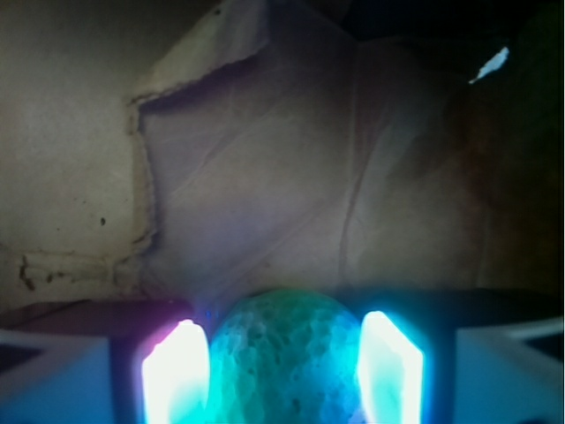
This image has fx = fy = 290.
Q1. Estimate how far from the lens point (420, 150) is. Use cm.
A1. 10.4 cm

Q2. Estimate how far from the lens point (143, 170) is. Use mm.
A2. 98 mm

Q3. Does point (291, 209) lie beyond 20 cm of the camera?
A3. no

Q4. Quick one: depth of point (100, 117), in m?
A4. 0.096 m

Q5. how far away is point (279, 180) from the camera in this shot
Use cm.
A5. 10.3 cm

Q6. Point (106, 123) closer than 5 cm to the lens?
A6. no

